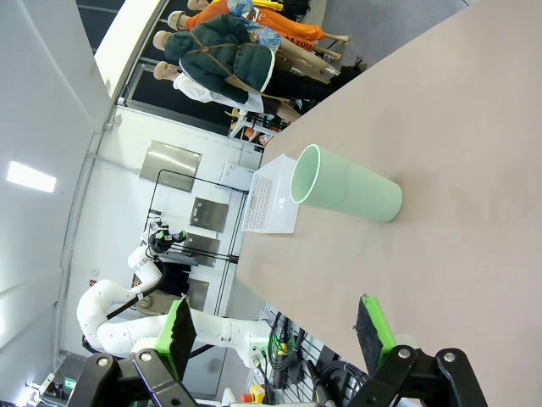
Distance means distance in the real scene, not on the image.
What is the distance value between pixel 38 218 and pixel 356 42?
3524 millimetres

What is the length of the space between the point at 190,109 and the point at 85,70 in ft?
5.968

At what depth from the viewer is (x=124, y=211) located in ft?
12.695

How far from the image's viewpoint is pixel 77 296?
11.859 ft

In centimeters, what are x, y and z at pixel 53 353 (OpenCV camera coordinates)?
(-323.4, 203.9, 340.1)

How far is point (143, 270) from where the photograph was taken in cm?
120.0

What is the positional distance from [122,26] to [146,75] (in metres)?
0.857

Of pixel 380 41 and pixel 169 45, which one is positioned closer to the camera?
pixel 169 45

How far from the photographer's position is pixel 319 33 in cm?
255.6

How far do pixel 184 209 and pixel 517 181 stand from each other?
4.116 m

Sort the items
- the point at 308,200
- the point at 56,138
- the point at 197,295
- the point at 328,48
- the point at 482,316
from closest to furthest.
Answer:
the point at 482,316
the point at 308,200
the point at 56,138
the point at 328,48
the point at 197,295

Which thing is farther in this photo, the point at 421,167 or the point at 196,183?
the point at 196,183

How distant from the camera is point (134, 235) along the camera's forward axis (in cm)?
389.6

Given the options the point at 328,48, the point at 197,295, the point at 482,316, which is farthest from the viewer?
the point at 197,295

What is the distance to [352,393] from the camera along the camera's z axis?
0.614m

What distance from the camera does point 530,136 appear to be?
0.249 meters

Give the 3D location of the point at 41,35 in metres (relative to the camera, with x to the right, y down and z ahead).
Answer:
(-1.595, -1.240, 1.421)

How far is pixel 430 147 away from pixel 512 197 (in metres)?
0.166

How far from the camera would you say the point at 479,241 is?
0.300 metres

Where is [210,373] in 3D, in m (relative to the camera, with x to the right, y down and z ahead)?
(-0.916, 2.329, 4.069)

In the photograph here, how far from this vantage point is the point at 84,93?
265.6cm

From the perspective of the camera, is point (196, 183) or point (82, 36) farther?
point (196, 183)

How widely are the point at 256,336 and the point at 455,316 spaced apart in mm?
850
